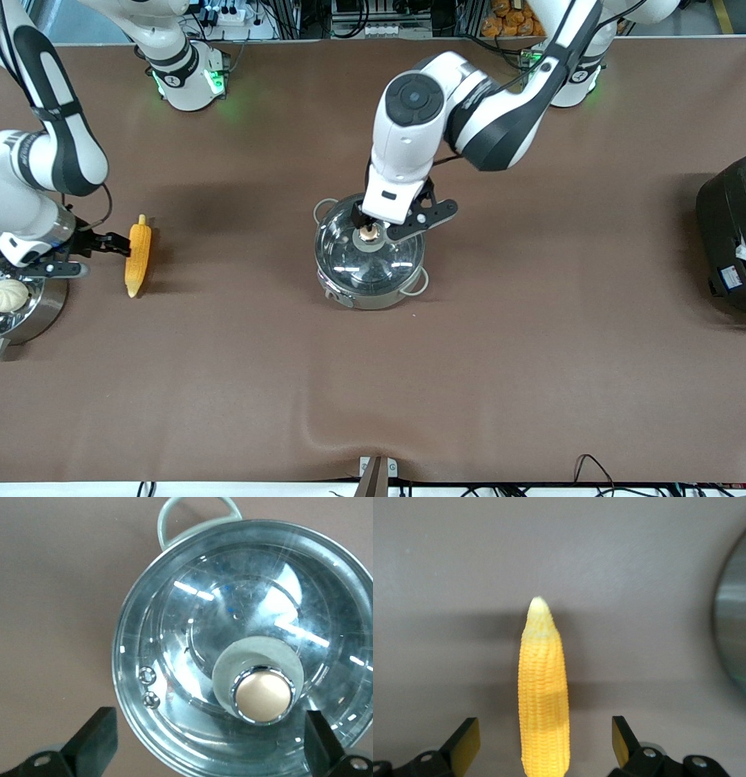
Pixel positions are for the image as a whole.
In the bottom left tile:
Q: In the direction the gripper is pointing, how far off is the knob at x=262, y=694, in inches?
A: 1.9 inches more.
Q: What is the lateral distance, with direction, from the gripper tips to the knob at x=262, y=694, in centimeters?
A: Roughly 3.1 centimeters to the right.
